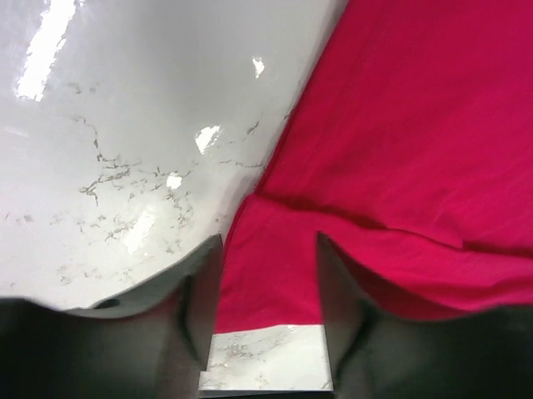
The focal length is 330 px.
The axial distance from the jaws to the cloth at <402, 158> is 5.0 centimeters.
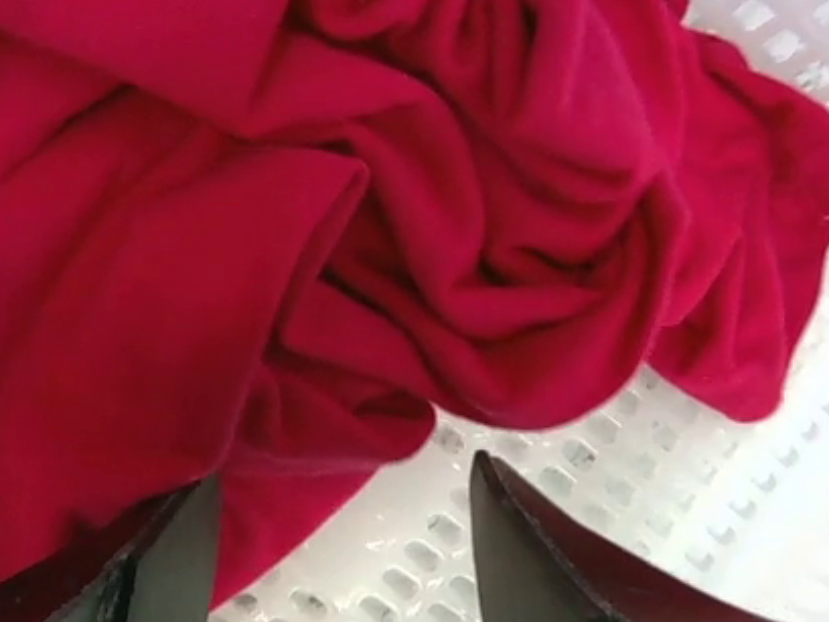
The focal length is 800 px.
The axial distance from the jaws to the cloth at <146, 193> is 1.8 centimeters.
